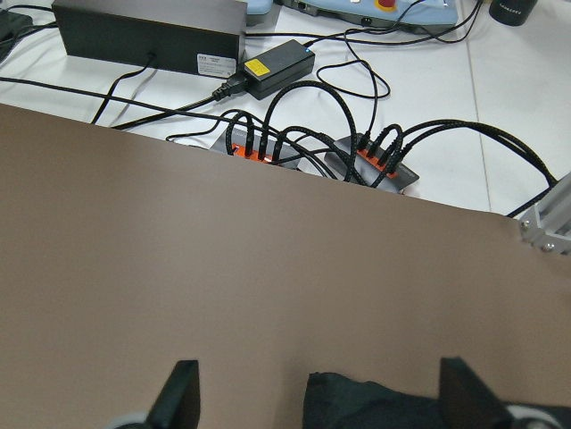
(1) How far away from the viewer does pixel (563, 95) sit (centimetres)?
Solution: 63.9 centimetres
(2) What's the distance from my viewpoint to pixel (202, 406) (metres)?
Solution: 0.251 metres
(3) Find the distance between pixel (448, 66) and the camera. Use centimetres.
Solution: 64.0 centimetres
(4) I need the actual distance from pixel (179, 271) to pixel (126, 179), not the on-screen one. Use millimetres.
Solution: 100 millimetres
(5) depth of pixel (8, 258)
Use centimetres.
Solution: 29.2 centimetres
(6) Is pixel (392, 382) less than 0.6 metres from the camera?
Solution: Yes
